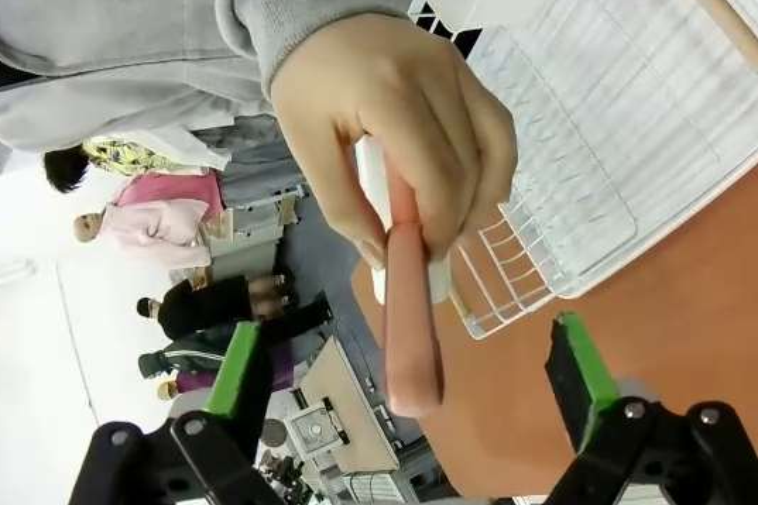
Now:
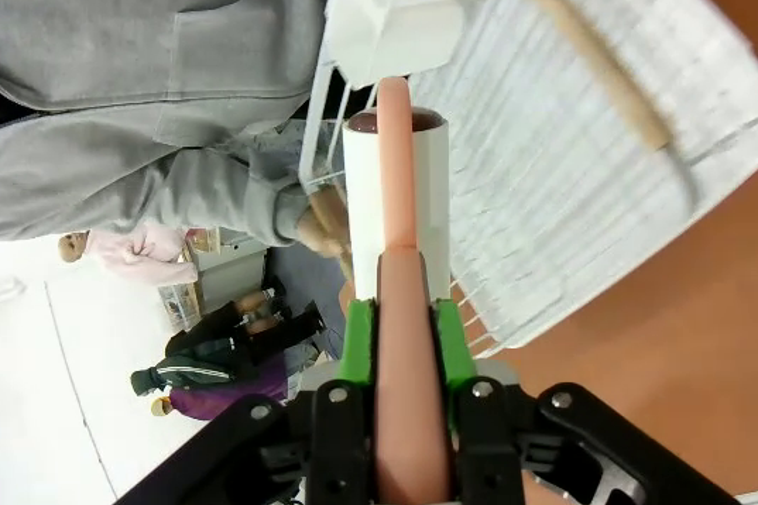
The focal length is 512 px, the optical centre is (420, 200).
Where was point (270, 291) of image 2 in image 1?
[280, 277]
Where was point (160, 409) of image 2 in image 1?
[165, 393]
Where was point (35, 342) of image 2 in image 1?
[44, 321]
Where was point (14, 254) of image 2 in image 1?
[27, 234]
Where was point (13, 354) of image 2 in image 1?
[21, 333]
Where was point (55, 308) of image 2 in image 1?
[66, 288]
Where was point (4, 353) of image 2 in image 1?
[13, 331]
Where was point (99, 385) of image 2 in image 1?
[106, 367]
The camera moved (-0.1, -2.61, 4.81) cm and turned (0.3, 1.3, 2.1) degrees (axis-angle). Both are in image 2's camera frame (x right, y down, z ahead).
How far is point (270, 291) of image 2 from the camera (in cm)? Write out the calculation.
In image 1: (280, 277)
Lens distortion: small
With the camera's turn undone = (280, 277) rotated by (-0.3, -1.3, -2.1) degrees = (270, 286)
Parallax in y = 286 - 291 = -5 px, too small to triangulate
Depth by eye ≈ 494.6 cm
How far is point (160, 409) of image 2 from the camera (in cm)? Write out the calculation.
In image 1: (165, 393)
Lens distortion: too large to triangulate
Depth by eye ≈ 408.9 cm
